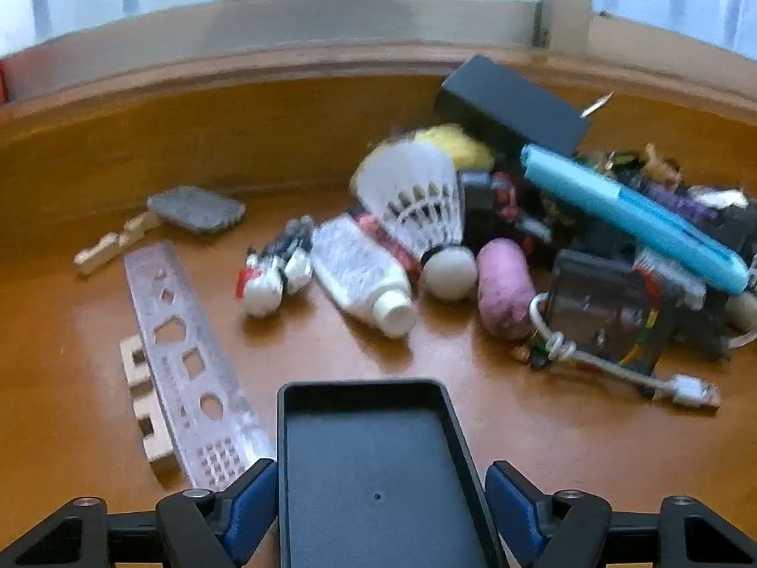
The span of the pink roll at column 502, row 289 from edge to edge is 27 mm.
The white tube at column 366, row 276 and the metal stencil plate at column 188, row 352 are 97 mm apart.
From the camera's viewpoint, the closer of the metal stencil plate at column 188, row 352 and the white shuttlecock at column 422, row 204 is the metal stencil plate.
